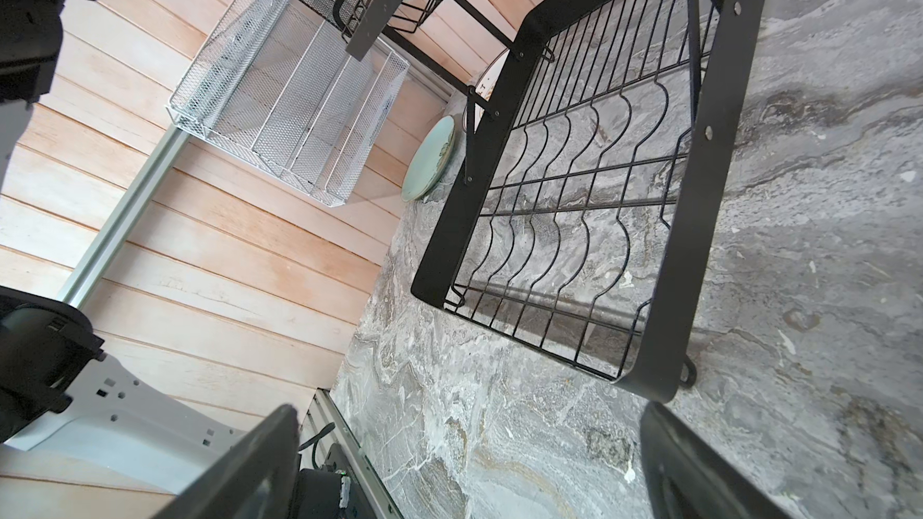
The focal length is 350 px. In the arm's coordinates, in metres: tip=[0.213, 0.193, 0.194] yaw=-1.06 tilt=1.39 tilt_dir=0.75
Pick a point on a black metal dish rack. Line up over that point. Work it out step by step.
Black metal dish rack: pixel (597, 162)
Where the gripper would land: (746, 507)
Error right in the image ~ 0.005 m (as if seen from straight overhead; perspective puts the point's pixel left of the landing spot)
Error up in the image ~ 0.265 m
Image right, in the arm's axes = (cos(yaw), sin(yaw)) = (cos(-1.06), sin(-1.06)) = (0.489, -0.872)
Image up, in the arm's axes = (-sin(yaw), cos(yaw)) = (0.872, 0.489)
Move = error right * image right + error up * image up = 0.005 * (0.489, -0.872) + 0.265 * (0.872, 0.489) = (0.234, 0.125) m
Target = tip + move = (0.213, 0.193) + (0.234, 0.125) = (0.447, 0.318) m
Distance to move = sqrt(0.234**2 + 0.125**2) = 0.265 m
Already lined up (within 0.02 m)? 0.265 >= 0.02, so no
